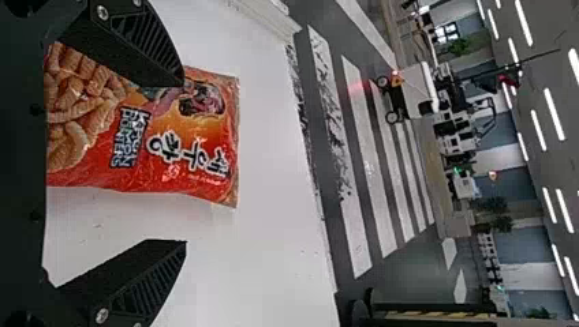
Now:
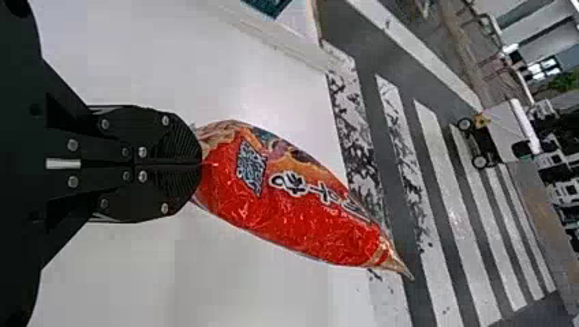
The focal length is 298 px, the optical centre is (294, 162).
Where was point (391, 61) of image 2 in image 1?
[323, 13]
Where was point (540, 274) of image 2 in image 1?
[425, 211]
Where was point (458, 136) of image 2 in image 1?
[376, 93]
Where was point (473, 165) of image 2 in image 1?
[386, 120]
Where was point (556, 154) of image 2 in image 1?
[447, 112]
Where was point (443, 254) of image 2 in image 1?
[358, 200]
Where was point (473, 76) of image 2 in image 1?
[392, 35]
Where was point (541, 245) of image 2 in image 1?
[428, 188]
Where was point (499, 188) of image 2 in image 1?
[404, 141]
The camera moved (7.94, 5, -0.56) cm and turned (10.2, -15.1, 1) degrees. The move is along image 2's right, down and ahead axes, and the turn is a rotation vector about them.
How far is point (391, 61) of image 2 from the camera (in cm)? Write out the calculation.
Match in image 1: (323, 13)
Lens distortion: small
Without the rotation = (323, 13) rotated by (-10.2, 15.1, -1) degrees = (399, 67)
Parallax in x = 399 − 391 = 8 px, too small to triangulate
Depth ≈ 320.3 cm
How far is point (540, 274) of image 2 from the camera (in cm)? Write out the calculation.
Match in image 1: (425, 211)
Lens distortion: small
Without the rotation = (425, 211) rotated by (-10.2, 15.1, -1) degrees = (546, 279)
Parallax in x = 546 − 540 = 6 px, too small to triangulate
Depth ≈ 423.6 cm
